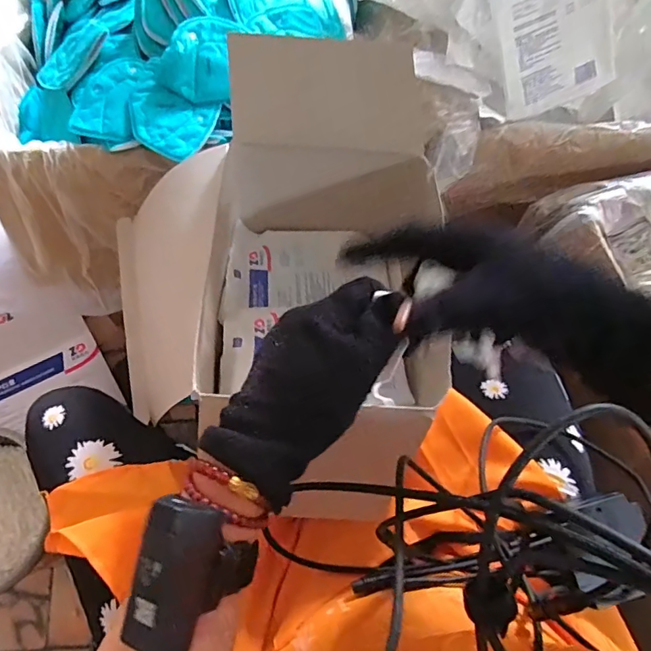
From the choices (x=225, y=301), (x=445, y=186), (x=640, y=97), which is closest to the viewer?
(x=225, y=301)

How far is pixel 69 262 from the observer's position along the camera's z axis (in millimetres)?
637

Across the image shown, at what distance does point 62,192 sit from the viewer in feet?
1.885

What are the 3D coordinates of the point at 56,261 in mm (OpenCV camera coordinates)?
(-355, -82, 630)

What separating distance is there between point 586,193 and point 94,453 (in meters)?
0.618

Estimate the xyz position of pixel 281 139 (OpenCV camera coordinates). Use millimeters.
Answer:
(-47, -182, 508)

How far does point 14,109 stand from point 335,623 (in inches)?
28.77

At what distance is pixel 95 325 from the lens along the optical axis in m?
0.970

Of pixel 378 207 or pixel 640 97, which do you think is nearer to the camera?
pixel 378 207

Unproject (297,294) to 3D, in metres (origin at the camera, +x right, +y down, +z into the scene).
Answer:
(-0.036, -0.033, 0.581)

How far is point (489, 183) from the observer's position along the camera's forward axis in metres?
0.650

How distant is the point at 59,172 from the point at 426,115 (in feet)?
1.409

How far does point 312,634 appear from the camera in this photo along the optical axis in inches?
13.81

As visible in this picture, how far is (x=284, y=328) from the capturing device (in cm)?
29.6

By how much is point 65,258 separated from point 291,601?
50.4 centimetres

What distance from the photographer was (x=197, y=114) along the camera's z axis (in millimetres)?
572

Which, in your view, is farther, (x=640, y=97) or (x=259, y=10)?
(x=640, y=97)

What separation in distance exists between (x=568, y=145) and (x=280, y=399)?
520 millimetres

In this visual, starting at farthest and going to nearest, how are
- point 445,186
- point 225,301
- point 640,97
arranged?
point 640,97, point 445,186, point 225,301

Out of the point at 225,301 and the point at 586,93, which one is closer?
the point at 225,301

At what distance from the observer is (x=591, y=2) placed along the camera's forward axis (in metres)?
0.593

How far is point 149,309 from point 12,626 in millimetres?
714

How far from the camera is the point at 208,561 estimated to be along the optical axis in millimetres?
230
